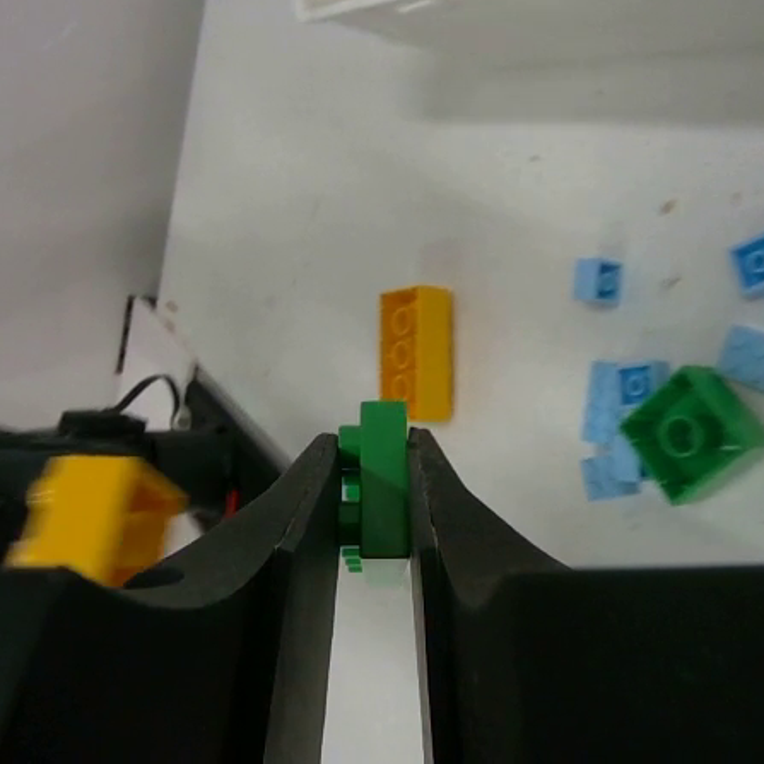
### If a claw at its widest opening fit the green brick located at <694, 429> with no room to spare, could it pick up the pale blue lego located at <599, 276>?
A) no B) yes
B) yes

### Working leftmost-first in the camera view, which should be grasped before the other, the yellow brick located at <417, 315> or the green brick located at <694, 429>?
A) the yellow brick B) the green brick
A) the yellow brick

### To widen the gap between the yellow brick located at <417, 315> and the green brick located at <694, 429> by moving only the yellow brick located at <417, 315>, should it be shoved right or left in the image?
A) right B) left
B) left

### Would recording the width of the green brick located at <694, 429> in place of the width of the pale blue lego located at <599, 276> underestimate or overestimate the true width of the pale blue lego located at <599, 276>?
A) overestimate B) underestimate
A) overestimate

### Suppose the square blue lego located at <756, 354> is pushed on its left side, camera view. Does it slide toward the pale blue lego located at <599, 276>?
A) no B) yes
A) no

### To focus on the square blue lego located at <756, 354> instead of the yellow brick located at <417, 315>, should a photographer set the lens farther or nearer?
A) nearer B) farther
A) nearer

